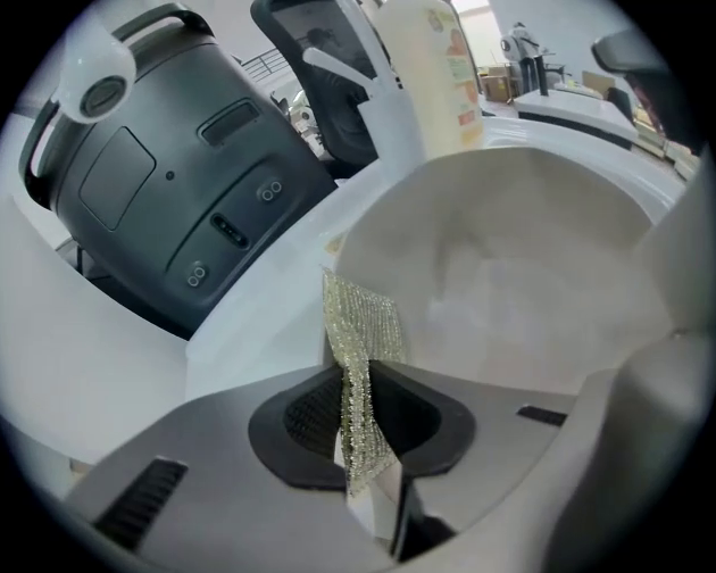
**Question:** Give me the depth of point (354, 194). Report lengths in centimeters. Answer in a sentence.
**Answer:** From the viewpoint of this photo, point (354, 194) is 21.0 centimeters away.

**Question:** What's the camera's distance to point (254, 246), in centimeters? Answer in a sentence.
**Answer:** The range from the camera to point (254, 246) is 32.4 centimeters.

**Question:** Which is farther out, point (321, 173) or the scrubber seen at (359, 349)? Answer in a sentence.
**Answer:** Depth comparison of point (321, 173) and the scrubber seen at (359, 349): the farther is point (321, 173).

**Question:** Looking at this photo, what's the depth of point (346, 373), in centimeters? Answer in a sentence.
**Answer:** The depth of point (346, 373) is 7.5 centimeters.

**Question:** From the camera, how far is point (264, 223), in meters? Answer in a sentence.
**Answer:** Measured from the camera, point (264, 223) is 0.319 meters away.

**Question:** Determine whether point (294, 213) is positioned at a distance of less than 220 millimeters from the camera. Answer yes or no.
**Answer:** no

